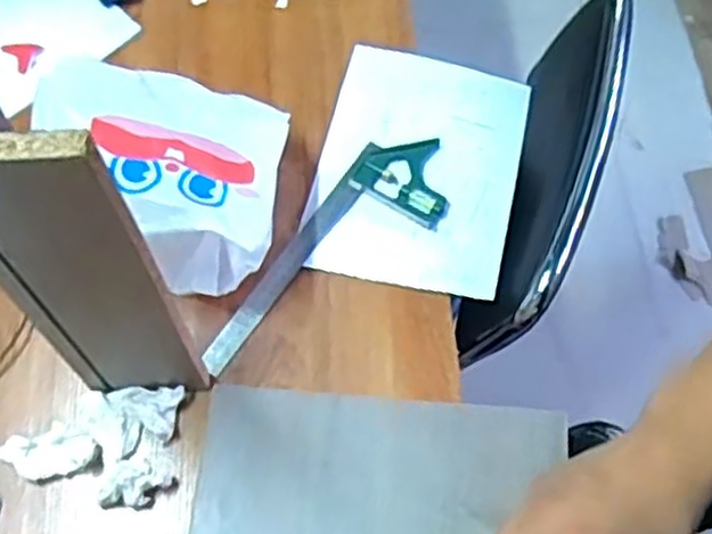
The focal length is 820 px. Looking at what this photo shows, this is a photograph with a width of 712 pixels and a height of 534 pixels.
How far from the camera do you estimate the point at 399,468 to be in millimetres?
728

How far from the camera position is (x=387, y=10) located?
99.8cm

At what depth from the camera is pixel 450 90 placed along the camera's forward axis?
0.921 metres

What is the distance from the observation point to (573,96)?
0.976 meters

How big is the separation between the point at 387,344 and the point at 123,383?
0.250 m

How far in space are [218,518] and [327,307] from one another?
22.8cm

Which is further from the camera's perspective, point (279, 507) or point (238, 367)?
point (238, 367)

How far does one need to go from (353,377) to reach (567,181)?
336mm

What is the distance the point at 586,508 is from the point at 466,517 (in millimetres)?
298

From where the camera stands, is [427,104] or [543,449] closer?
[543,449]

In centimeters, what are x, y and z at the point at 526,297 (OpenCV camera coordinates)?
(16.8, 3.1, 80.8)

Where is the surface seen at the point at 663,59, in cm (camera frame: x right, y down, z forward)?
(67.4, -45.1, 181.8)

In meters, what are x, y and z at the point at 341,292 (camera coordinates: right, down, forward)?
(-0.014, 0.026, 0.824)

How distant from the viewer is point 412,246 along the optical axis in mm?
859

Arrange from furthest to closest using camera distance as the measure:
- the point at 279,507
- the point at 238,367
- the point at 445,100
the point at 445,100 > the point at 238,367 > the point at 279,507

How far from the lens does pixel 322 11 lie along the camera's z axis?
98.0 cm

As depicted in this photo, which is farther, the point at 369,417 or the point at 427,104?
the point at 427,104

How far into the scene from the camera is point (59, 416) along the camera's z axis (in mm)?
757

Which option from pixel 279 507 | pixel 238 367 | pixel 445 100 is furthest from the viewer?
pixel 445 100

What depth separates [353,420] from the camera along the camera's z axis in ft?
2.428

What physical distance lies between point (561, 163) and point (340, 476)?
1.484 ft

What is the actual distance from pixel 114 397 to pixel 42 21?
484 millimetres

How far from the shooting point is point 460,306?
0.811 m
